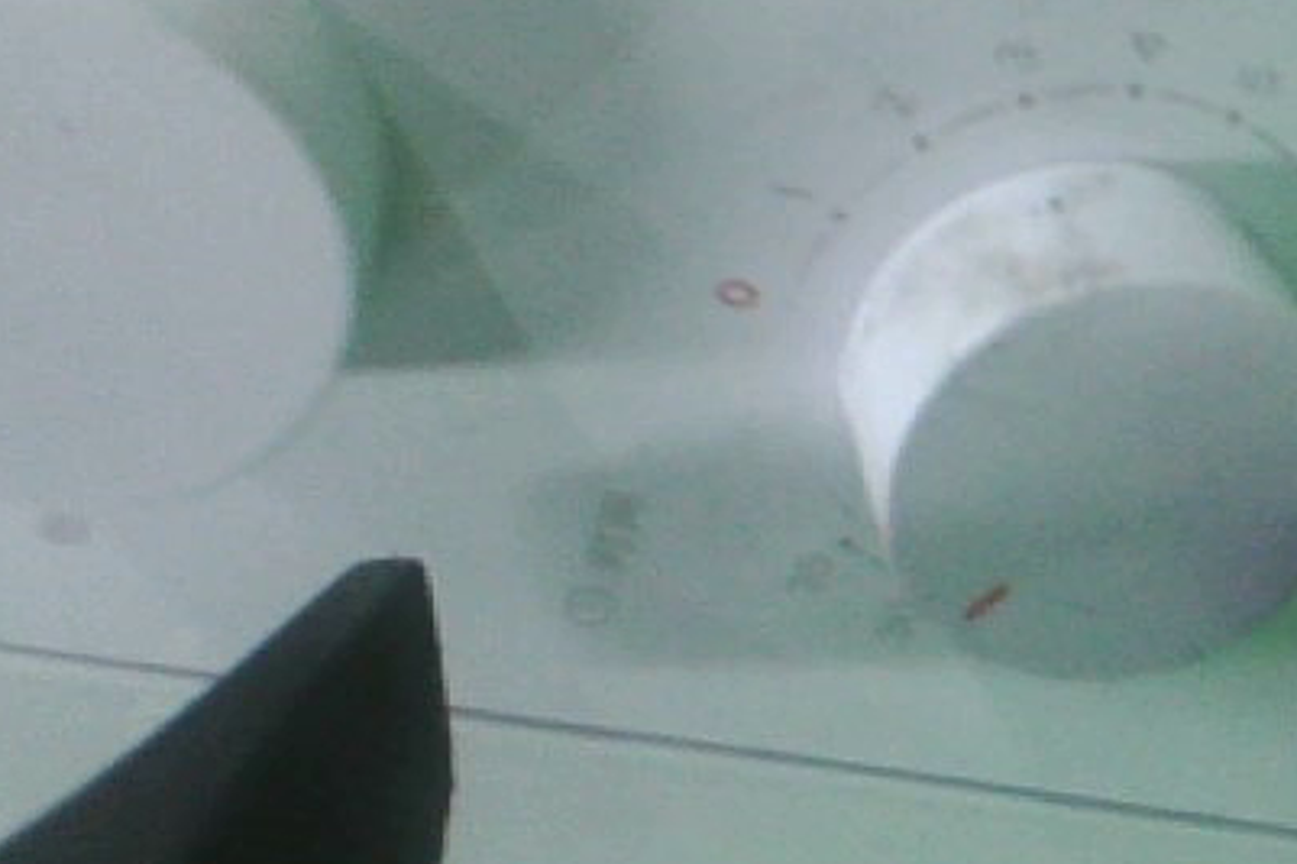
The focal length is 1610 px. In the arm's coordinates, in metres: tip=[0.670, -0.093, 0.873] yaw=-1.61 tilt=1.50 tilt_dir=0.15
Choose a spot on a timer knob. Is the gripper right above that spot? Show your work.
Timer knob: pixel (1098, 422)
Spot straight below the gripper: (841, 650)
Offset right in the picture ~ 0.025 m
Offset up in the picture ~ 0.003 m
Picture right, in the arm's axes = (cos(yaw), sin(yaw)) = (cos(-1.61), sin(-1.61)) = (-0.039, -0.999)
Picture up, in the arm's axes = (-sin(yaw), cos(yaw)) = (0.999, -0.039)
Move = offset right * picture right + offset up * picture up = 0.025 * (-0.039, -0.999) + 0.003 * (0.999, -0.039) = (0.002, -0.025) m
New position = tip + move = (0.670, -0.093) + (0.002, -0.025) = (0.672, -0.118) m
Length of the move = sqrt(0.002**2 + (-0.025)**2) = 0.025 m
Lined up (within 0.02 m)? 0.025 >= 0.02, so no
